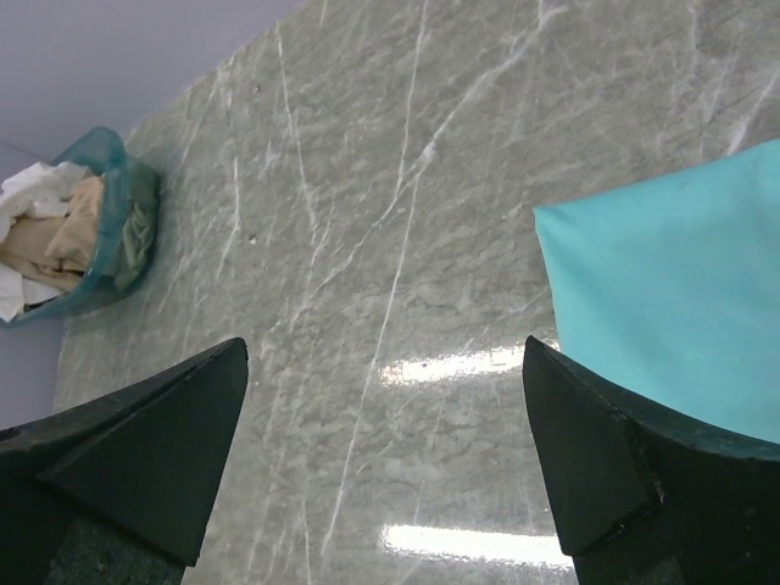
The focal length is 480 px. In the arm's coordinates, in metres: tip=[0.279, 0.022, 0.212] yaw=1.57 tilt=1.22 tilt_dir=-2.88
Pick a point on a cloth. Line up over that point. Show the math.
Cloth: at (662, 265)
Spot straight below the gripper: (580, 384)
Offset right in the image ~ 0.060 m
Offset up in the image ~ 0.061 m
Image right, in the arm's axes = (cos(yaw), sin(yaw)) = (cos(1.57), sin(1.57)) = (0.001, 1.000)
Image up, in the arm's axes = (-sin(yaw), cos(yaw)) = (-1.000, 0.001)
Move = offset right * image right + offset up * image up = 0.060 * (0.001, 1.000) + 0.061 * (-1.000, 0.001) = (-0.061, 0.060) m
Goal = tip + move = (0.279, 0.022) + (-0.061, 0.060) = (0.218, 0.082) m
Distance to move = sqrt((-0.061)**2 + 0.060**2) = 0.086 m
Lined up already (within 0.02 m)? 0.086 >= 0.02, so no
